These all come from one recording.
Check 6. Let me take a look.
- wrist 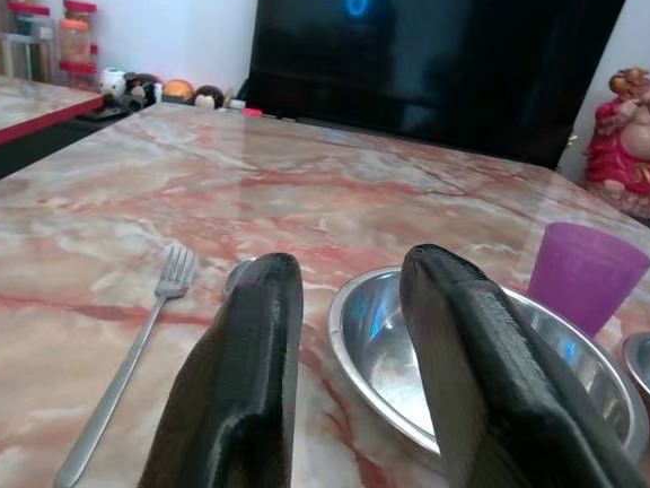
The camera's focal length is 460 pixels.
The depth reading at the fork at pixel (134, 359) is 26.1 cm.
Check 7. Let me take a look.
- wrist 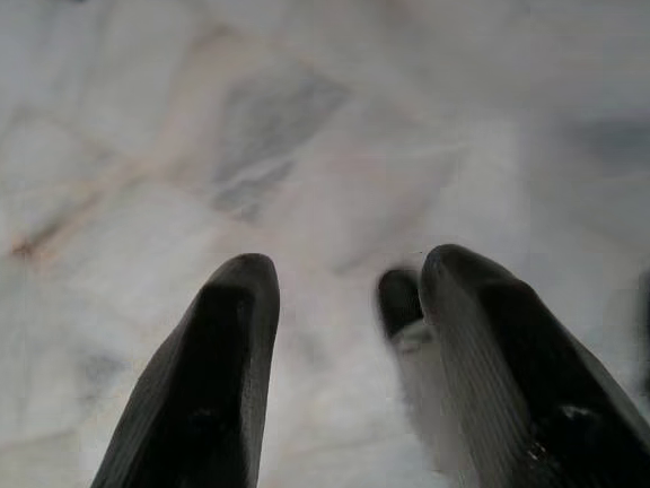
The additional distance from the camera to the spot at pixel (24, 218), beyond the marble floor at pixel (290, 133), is 10.4 cm.
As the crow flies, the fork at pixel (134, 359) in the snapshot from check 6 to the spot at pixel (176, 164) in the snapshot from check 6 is 37.3 cm.
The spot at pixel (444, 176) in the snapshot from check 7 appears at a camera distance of 62.0 cm.
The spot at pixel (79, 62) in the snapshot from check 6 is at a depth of 132.8 cm.
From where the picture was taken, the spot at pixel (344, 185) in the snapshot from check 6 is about 61.5 cm away.
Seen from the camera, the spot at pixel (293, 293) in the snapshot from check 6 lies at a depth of 8.3 cm.
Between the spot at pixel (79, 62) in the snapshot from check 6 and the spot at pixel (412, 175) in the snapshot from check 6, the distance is 114.1 cm.
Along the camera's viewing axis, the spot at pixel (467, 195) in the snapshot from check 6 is 67.9 cm out.
